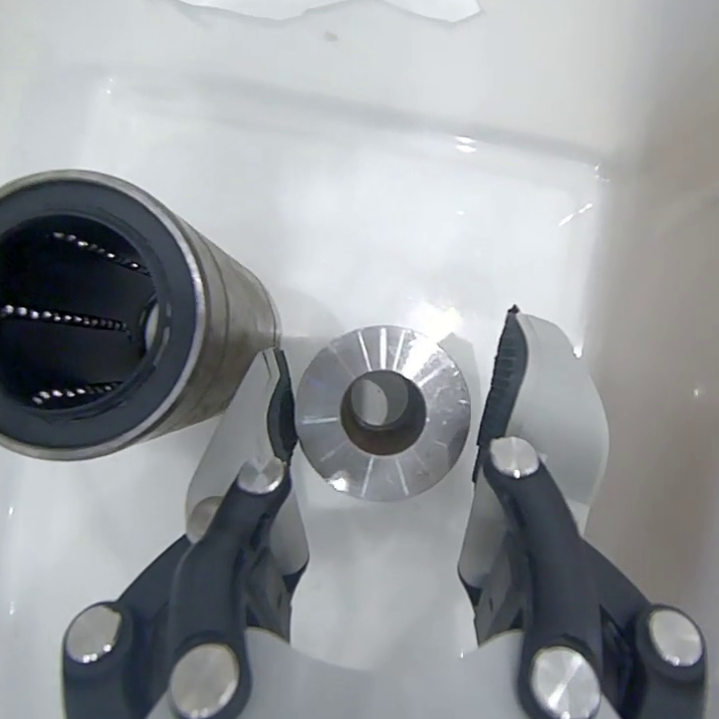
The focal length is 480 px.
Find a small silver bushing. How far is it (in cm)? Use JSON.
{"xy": [425, 406], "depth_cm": 10.3}
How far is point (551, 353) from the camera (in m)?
0.104
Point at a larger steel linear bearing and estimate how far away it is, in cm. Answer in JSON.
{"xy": [79, 326], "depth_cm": 11.0}
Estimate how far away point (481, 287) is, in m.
0.157
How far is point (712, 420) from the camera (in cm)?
10.1
